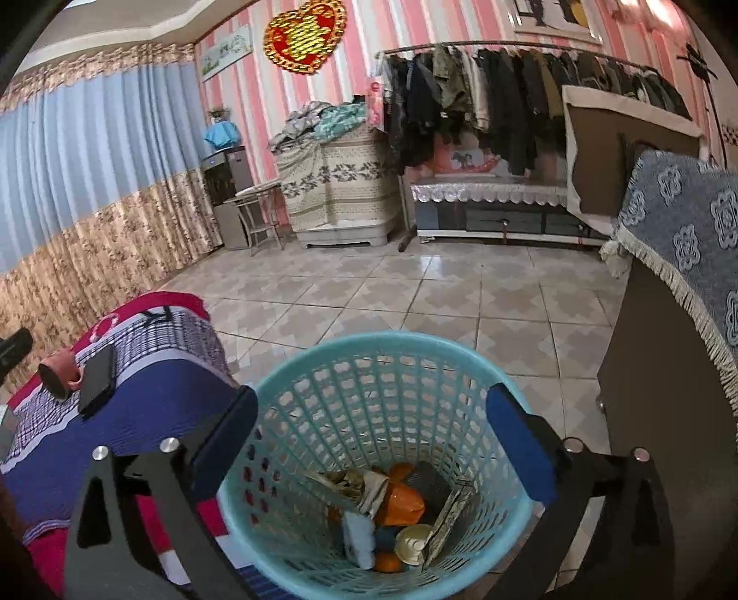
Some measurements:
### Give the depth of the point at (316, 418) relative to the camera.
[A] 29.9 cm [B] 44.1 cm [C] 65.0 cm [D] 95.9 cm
[A]

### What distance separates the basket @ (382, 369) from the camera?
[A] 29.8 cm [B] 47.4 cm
[A]

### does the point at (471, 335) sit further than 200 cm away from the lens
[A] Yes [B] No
[B]

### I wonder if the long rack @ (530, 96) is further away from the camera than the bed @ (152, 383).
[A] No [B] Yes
[B]

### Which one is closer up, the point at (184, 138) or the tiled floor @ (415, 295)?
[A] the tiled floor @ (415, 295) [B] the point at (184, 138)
[A]

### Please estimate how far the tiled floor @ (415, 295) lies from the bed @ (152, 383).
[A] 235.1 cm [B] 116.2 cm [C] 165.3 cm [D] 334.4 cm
[B]

